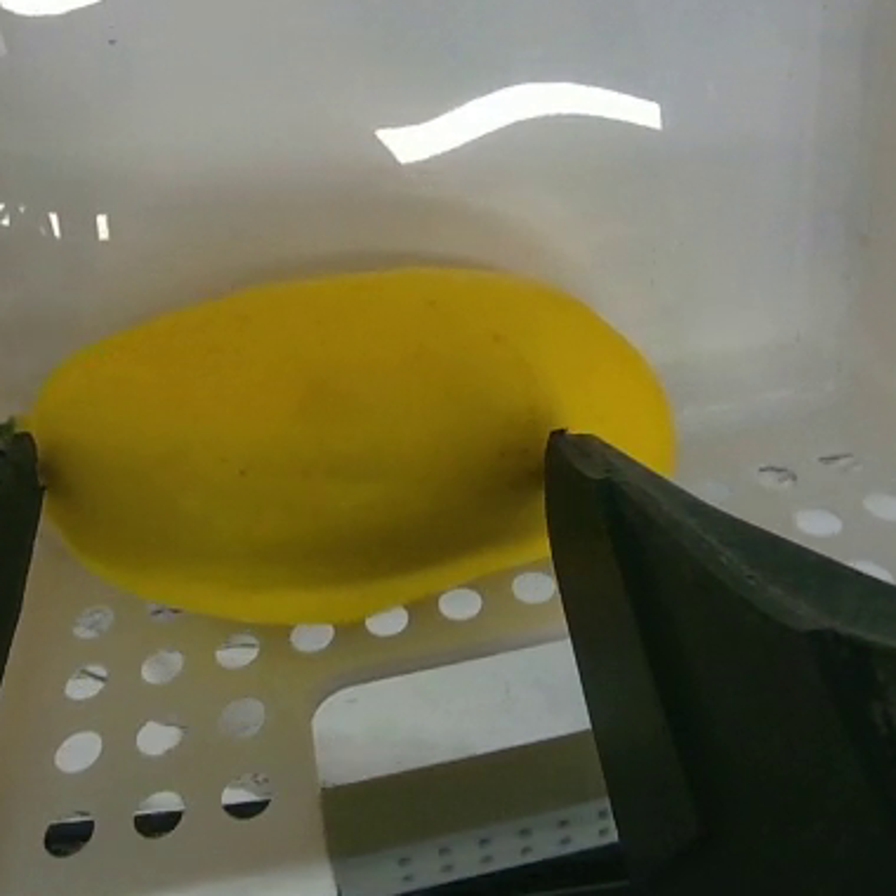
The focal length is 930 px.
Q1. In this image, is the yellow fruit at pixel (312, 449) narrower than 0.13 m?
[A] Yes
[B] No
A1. A

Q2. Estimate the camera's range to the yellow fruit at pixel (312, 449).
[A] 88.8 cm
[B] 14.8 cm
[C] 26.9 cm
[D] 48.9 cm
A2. B

